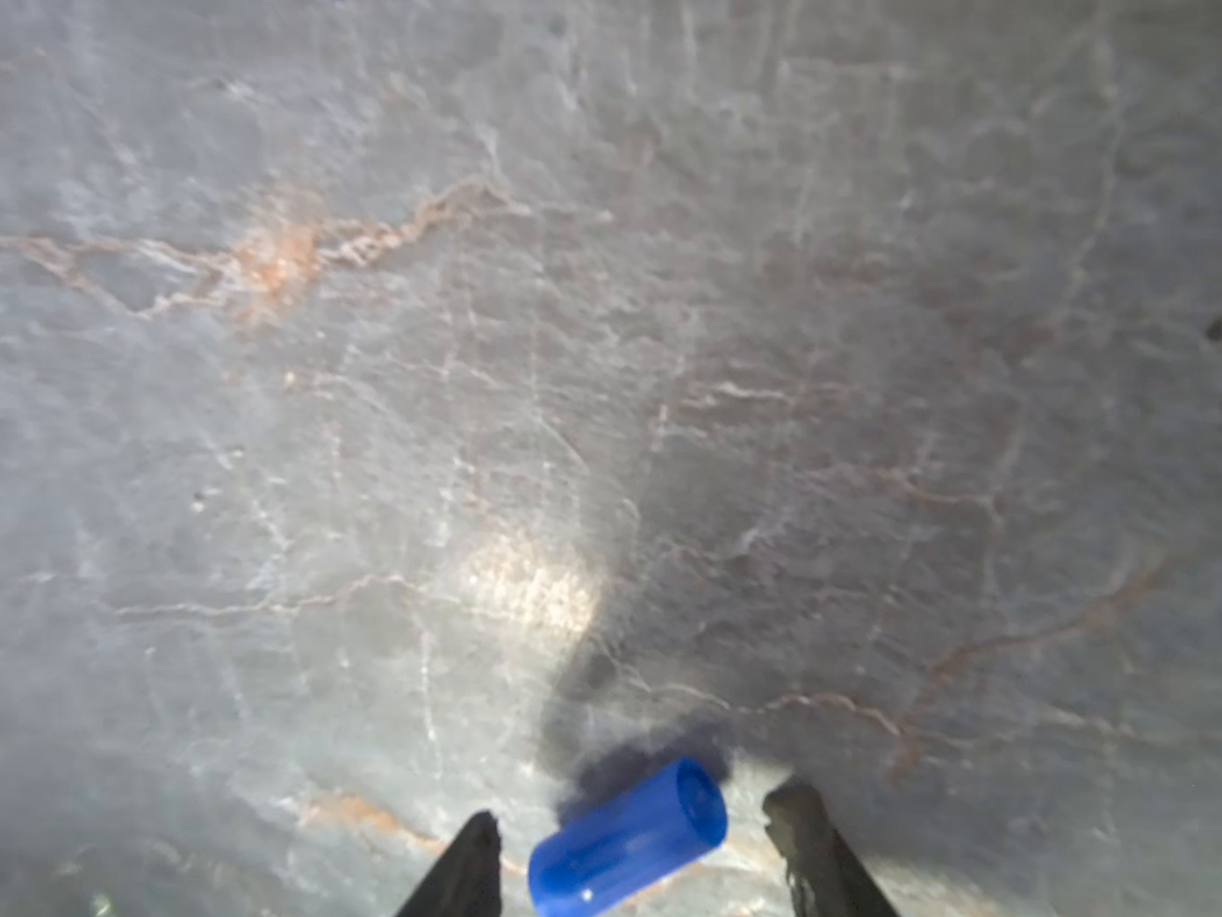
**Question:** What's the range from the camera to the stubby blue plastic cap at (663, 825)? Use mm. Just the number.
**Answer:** 88

